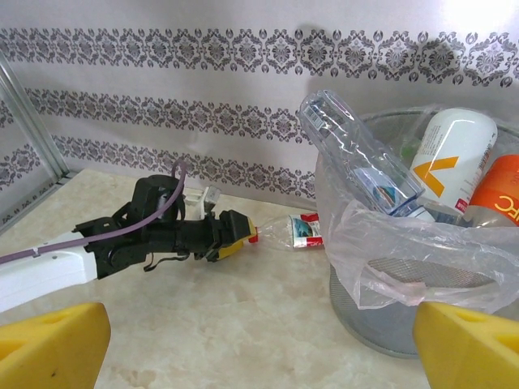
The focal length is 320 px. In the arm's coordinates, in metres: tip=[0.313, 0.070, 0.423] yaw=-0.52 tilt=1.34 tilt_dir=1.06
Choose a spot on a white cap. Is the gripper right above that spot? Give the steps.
White cap: pixel (420, 214)
Going straight down, the gripper lands: below the picture
Gap right in the picture ≈ 0.142 m
Gap up in the picture ≈ 0.170 m
Picture right, in the arm's axes = (cos(yaw), sin(yaw)) = (cos(-0.52), sin(-0.52)) = (0.868, -0.497)
Picture up, in the arm's axes = (-sin(yaw), cos(yaw)) = (0.497, 0.868)
Move = gap right × picture right + gap up × picture up = 0.142 × (0.868, -0.497) + 0.170 × (0.497, 0.868) = (0.208, 0.077) m
Goal = tip + move = (0.313, 0.070) + (0.208, 0.077) = (0.521, 0.147) m
Length of the move = √(0.208² + 0.077²) = 0.222 m
Lined up (within 0.02 m)? 0.222 ≥ 0.02, so no
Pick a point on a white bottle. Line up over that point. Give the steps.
White bottle: pixel (460, 135)
Going straight down, the gripper lands: below the picture
Gap right in the picture ≈ 0.197 m
Gap up in the picture ≈ 0.235 m
Picture right, in the arm's axes = (cos(yaw), sin(yaw)) = (cos(-0.52), sin(-0.52)) = (0.868, -0.497)
Picture up, in the arm's axes = (-sin(yaw), cos(yaw)) = (0.497, 0.868)
Move = gap right × picture right + gap up × picture up = 0.197 × (0.868, -0.497) + 0.235 × (0.497, 0.868) = (0.288, 0.106) m
Goal = tip + move = (0.313, 0.070) + (0.288, 0.106) = (0.601, 0.176) m
Length of the move = √(0.288² + 0.106²) = 0.307 m
Lined up to begin with (within 0.02 m)? 0.307 ≥ 0.02, so no
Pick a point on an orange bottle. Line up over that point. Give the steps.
Orange bottle: pixel (495, 202)
Going straight down, the gripper lands: below the picture
Gap right in the picture ≈ 0.235 m
Gap up in the picture ≈ 0.200 m
Picture right, in the arm's axes = (cos(yaw), sin(yaw)) = (cos(-0.52), sin(-0.52)) = (0.868, -0.497)
Picture up, in the arm's axes = (-sin(yaw), cos(yaw)) = (0.497, 0.868)
Move = gap right × picture right + gap up × picture up = 0.235 × (0.868, -0.497) + 0.200 × (0.497, 0.868) = (0.303, 0.057) m
Goal = tip + move = (0.313, 0.070) + (0.303, 0.057) = (0.616, 0.127) m
Length of the move = √(0.303² + 0.057²) = 0.308 m
Lined up to begin with (within 0.02 m)? 0.308 ≥ 0.02, so no
